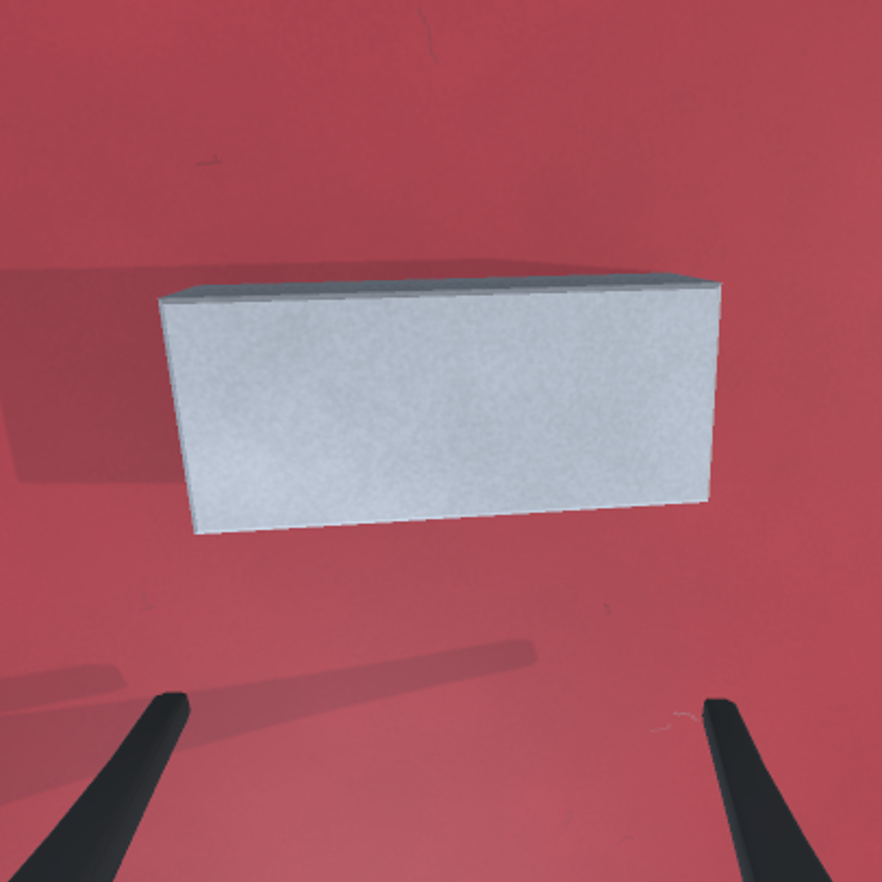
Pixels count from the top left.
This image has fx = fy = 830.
Which horizontal and vertical shift centers the end effector on the point at column 691, row 309? Measure in cm. Round it.
=> right: 3; up: 6
What is the full left/right, up/down, forward/back move of the jaws toward the point at column 70, row 661? Measure in cm. Round it.
=> left: 6; up: 0; forward: 1
In this wrist-cam shot, is the point at column 609, row 696 on the left or the right side of the fingers?
=> right
How far does the block lie from the point of view of this shot? Measure in cm. Round it. Leave out the unit.
=> 10
Give the along-axis distance from the fingertip plane to the point at column 691, row 309. Measure in cm. Round it. Leave out the unit.
=> 1
